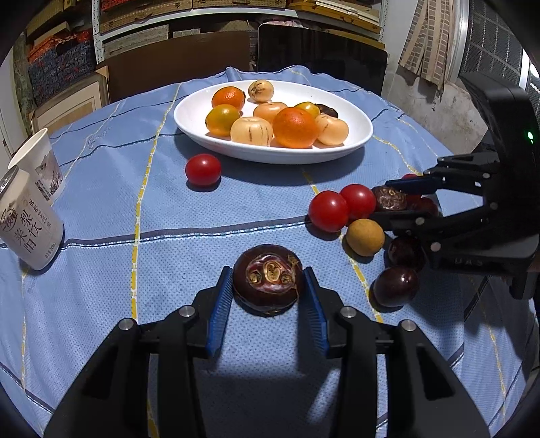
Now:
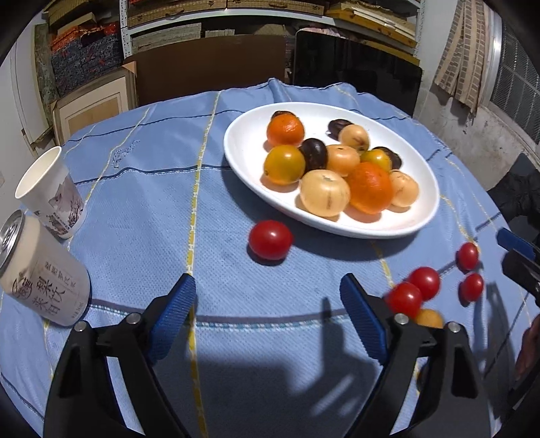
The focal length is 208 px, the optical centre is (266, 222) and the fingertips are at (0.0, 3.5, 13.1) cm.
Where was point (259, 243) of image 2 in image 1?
[192, 172]
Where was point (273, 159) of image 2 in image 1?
[212, 115]
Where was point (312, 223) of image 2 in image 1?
[240, 155]
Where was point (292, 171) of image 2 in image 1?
[227, 122]
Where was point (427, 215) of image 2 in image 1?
[355, 144]
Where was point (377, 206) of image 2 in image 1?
[301, 139]
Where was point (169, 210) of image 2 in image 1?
[130, 168]
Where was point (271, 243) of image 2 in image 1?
[202, 170]
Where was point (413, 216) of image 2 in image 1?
[343, 148]
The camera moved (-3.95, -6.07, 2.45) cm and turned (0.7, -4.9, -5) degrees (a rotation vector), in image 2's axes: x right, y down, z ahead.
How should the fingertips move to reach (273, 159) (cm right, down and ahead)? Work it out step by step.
In image 1: (212, 115)
Lens distortion: too large to triangulate
Depth by eye ≈ 17.5 cm
Right of the camera = (x − centre x) × depth ÷ focal length = (273 − 266) × 17.5 ÷ 208 = 0.6 cm
Down from the camera = (y − centre y) × depth ÷ focal length = (159 − 222) × 17.5 ÷ 208 = -5.3 cm
Offset = (right, down, depth) − fingertips = (0.6, -5.3, 17.5) − (0.0, 3.5, 13.1) = (0.6, -8.8, 4.4) cm
If I closed now, would that point be between the fingertips? no
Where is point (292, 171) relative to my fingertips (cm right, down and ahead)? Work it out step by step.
In image 1: (227, 122)
Lens distortion: too large to triangulate
Depth by eye ≈ 17.6 cm
Right of the camera = (x − centre x) × depth ÷ focal length = (292 − 266) × 17.6 ÷ 208 = 2.2 cm
Down from the camera = (y − centre y) × depth ÷ focal length = (171 − 222) × 17.6 ÷ 208 = -4.3 cm
Offset = (right, down, depth) − fingertips = (2.2, -4.3, 17.6) − (0.0, 3.5, 13.1) = (2.2, -7.8, 4.5) cm
If I closed now, would that point be between the fingertips? no
